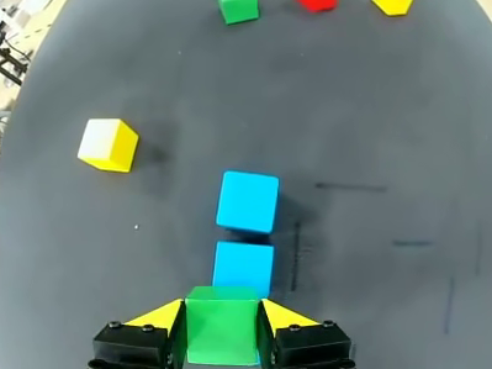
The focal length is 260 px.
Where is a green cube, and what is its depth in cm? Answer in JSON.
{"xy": [238, 0], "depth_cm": 16.8}
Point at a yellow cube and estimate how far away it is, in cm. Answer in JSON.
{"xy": [109, 142], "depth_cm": 15.7}
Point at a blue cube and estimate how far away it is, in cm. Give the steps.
Position in the image: (249, 195)
Edges: (219, 197), (275, 206)
Span in pixels = sqrt((275 - 219)^2 + (206 - 197)^2) = 57 px
Actual span ≈ 3.0 cm
Depth = focal length * actual span / span in pixels = 260 * 3.0 / 57 = 13.7 cm
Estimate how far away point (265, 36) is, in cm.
18.8
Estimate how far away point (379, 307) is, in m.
0.145
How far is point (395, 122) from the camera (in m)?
0.161
